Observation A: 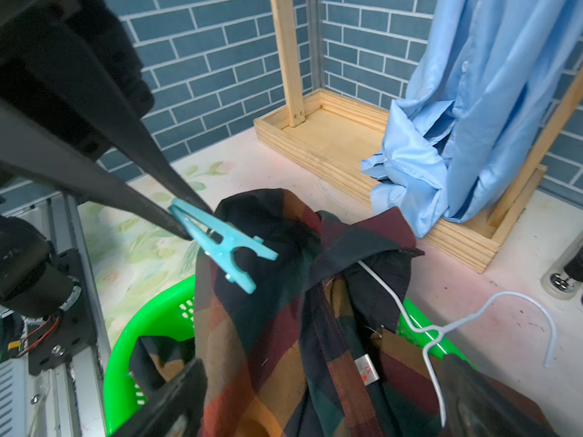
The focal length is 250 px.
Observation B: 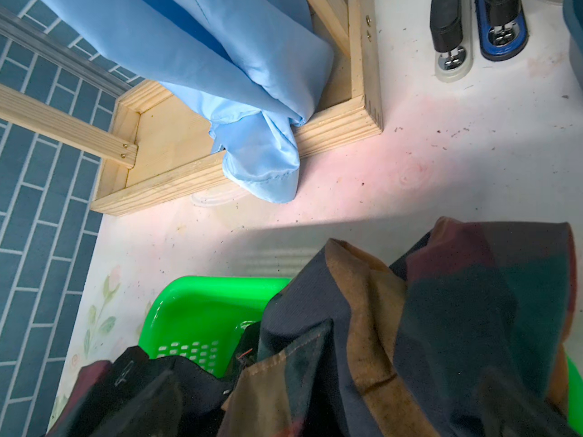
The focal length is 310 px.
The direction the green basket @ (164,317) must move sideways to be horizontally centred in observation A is right.
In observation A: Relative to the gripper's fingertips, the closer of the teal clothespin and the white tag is the teal clothespin.
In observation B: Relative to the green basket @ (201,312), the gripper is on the right.
